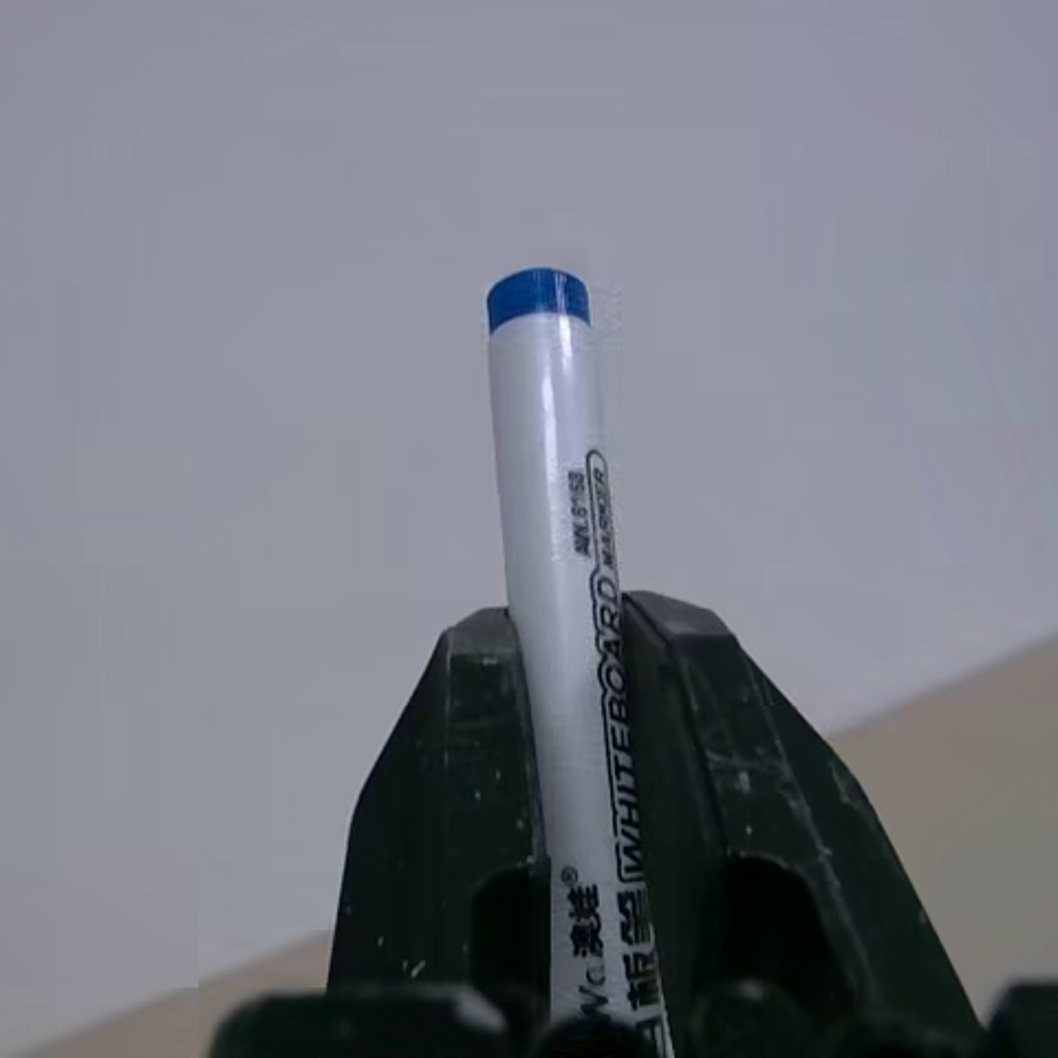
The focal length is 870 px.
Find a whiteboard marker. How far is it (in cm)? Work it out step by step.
Location: (547, 408)
Edge pixels: (529, 270), (609, 1017)
Size in pixels = √((609 - 529)² + (1017 - 270)²) = 751 px
True size ≈ 8.3 cm
Distance = focal length · true size / size in pixels = 870 · 8.3 / 751 = 9.6 cm
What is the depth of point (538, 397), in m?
0.10
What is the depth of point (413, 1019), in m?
0.05
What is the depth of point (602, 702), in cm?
8.8
